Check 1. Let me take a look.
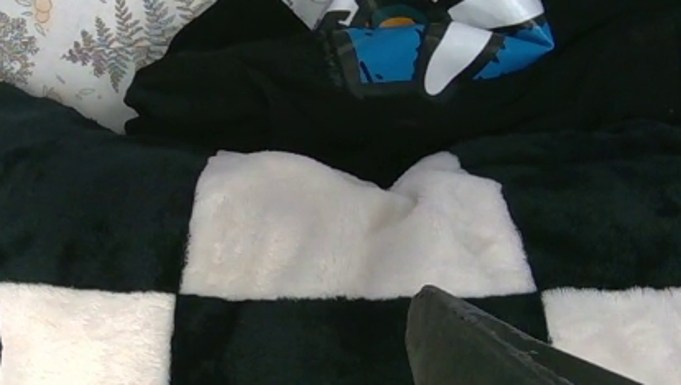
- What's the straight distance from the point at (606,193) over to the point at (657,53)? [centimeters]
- 11.5 cm
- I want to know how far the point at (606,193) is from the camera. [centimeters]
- 33.3 cm
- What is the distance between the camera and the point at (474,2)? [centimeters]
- 39.7 cm
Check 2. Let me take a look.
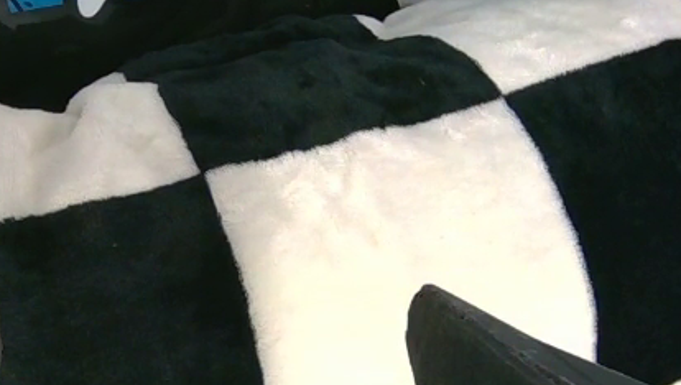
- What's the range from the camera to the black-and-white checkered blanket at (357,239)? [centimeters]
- 28.7 cm
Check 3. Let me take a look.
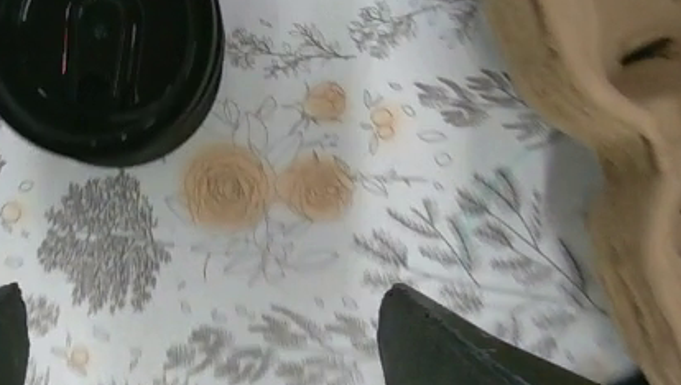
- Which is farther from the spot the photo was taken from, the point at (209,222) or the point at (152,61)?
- The point at (209,222)
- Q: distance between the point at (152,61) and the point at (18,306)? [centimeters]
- 13.9 cm
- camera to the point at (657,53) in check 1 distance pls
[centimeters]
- 40.8 cm
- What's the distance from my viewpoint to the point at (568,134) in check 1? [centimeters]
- 39.5 cm
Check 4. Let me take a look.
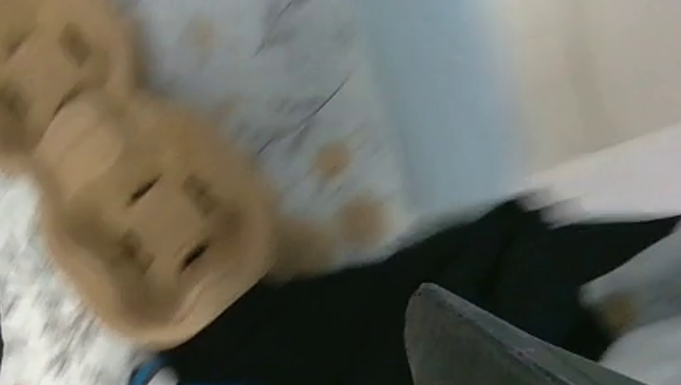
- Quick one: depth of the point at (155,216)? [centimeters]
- 37.2 cm
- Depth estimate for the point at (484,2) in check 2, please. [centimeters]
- 41.8 cm
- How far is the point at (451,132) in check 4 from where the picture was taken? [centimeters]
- 41.5 cm
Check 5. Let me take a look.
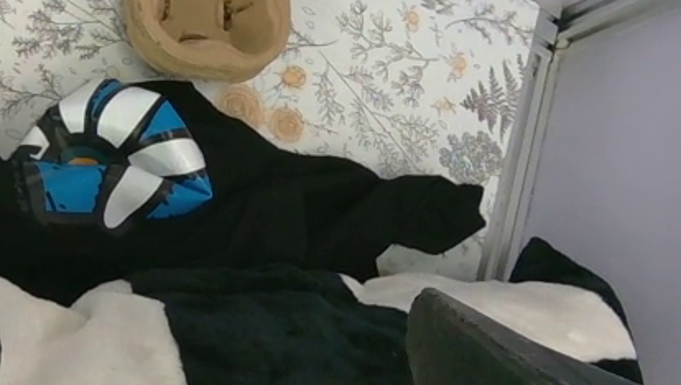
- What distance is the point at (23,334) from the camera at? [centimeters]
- 28.4 cm
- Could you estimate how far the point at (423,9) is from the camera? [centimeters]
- 63.9 cm
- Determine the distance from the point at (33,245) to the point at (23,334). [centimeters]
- 8.7 cm
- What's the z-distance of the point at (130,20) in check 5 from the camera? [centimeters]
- 43.1 cm
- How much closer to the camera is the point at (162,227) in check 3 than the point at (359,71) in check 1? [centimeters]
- 6.2 cm
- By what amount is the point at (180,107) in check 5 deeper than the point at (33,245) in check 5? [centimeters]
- 11.8 cm
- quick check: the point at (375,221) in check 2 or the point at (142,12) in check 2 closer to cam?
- The point at (375,221) in check 2
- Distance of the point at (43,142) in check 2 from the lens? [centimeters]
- 27.4 cm
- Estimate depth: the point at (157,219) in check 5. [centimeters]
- 41.2 cm
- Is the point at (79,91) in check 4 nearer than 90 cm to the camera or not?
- Yep
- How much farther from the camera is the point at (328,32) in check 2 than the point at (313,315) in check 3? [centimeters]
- 7.8 cm
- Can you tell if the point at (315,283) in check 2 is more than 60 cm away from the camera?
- Nope
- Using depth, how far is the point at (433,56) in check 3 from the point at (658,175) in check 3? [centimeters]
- 10.9 cm
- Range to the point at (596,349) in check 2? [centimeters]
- 32.7 cm
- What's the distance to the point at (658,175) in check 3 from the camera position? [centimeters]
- 25.8 cm
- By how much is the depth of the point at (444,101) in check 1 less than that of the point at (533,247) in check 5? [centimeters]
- 22.2 cm
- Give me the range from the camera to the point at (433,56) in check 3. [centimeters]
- 32.8 cm
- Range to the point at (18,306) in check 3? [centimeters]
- 13.3 cm
